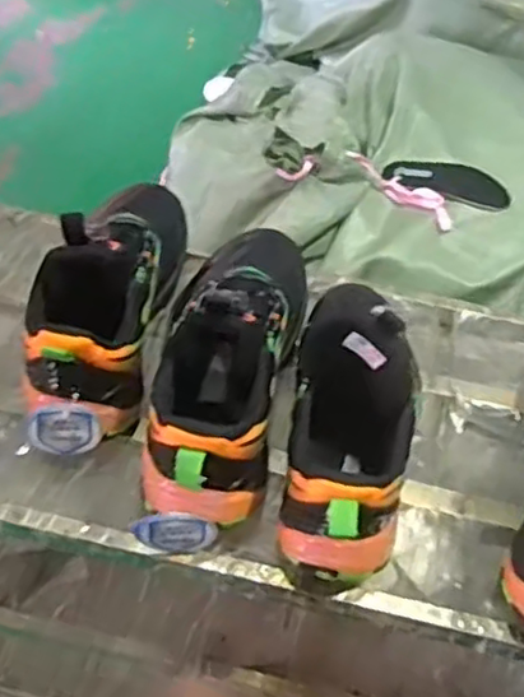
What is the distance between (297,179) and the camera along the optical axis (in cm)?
128.6

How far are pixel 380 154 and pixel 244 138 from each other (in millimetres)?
293

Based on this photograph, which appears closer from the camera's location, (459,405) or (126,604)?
(459,405)

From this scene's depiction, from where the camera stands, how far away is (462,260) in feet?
4.080

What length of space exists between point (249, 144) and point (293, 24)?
0.655 meters

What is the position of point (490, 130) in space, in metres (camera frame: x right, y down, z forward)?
(0.409, -0.390, 1.390)

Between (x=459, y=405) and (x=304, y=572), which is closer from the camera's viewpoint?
(x=304, y=572)

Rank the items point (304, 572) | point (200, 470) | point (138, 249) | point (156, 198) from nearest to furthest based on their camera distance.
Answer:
point (200, 470)
point (304, 572)
point (138, 249)
point (156, 198)

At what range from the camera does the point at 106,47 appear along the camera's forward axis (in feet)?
8.551

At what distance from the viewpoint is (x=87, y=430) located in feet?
1.837

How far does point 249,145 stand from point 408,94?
0.306 metres

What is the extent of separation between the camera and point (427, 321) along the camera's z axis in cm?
70.7

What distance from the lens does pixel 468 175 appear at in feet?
4.376

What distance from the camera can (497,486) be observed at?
1.974ft

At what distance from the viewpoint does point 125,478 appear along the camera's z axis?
1.958ft

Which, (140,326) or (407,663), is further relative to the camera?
(407,663)

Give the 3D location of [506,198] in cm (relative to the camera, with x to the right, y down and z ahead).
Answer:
(41.3, -25.4, 131.0)

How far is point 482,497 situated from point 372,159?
873mm

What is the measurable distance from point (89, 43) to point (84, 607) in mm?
2273

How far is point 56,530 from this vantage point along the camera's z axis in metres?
0.560

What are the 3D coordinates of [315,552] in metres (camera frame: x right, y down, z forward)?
(0.036, 0.130, 0.514)

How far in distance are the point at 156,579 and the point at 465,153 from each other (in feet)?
3.068

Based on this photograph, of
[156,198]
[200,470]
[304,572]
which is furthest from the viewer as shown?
[156,198]
